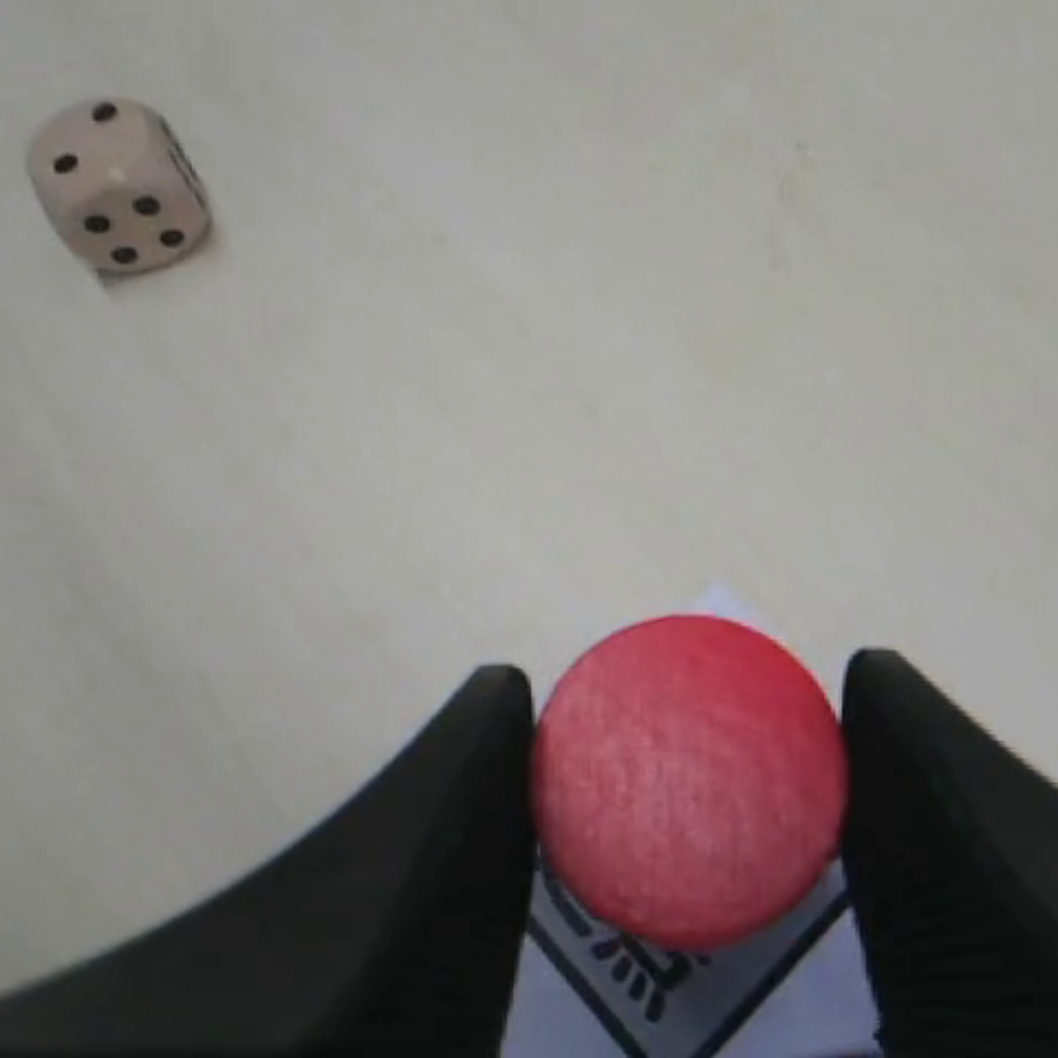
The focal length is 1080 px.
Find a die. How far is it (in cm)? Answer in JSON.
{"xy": [120, 184], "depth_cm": 24.8}
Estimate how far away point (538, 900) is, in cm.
19.6
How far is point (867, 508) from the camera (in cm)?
22.5
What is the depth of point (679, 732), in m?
0.116
